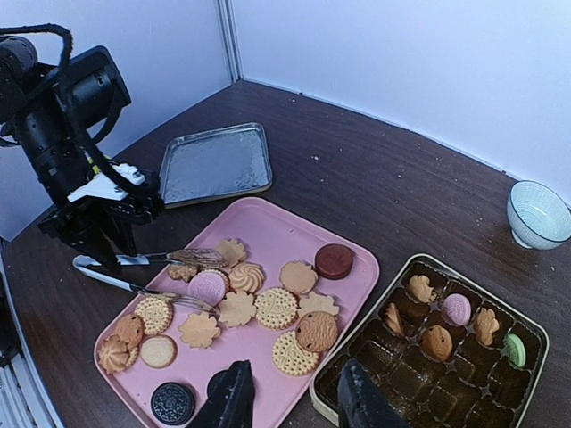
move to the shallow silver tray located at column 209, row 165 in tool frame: Left by 13.9 cm / down by 4.1 cm / forward by 42.2 cm
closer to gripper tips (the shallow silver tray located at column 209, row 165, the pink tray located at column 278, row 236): The pink tray
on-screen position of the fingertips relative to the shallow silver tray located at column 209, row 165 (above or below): Below
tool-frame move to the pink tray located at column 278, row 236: Left by 1.7 cm / down by 9.7 cm / forward by 27.8 cm
